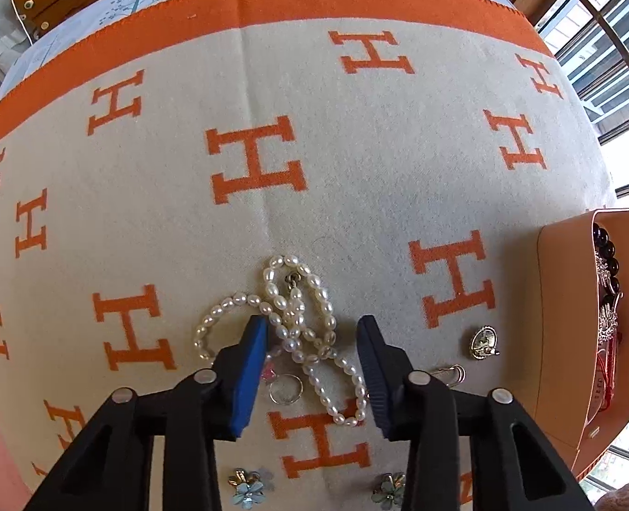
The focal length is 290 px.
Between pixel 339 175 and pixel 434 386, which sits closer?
pixel 434 386

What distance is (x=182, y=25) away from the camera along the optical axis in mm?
144

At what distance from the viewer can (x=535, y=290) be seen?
0.452ft

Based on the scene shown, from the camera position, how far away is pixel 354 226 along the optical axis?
0.135 metres

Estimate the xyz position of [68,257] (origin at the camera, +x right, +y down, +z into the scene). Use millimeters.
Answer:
(-148, 2, 124)

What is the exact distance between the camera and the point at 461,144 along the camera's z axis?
0.143 m

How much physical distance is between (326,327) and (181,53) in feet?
0.636

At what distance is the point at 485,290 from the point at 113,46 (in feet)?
1.053

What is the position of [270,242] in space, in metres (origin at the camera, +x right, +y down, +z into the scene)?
(-0.020, -0.006, 0.132)

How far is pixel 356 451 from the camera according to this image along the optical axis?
0.124 m

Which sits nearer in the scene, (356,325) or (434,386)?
(434,386)

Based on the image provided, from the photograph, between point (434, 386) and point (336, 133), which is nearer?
point (434, 386)

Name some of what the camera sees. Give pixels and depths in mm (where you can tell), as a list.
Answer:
- silver brooch [482,344]: 131 mm
- safety pin [449,373]: 130 mm
- tangled pearl necklace [306,313]
- clear ring [286,389]

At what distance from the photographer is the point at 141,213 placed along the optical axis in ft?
0.426

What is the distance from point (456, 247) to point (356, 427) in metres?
0.107

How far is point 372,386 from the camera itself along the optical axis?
9.1 centimetres

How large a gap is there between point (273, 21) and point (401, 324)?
208mm

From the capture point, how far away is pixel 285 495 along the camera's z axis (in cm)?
11.8
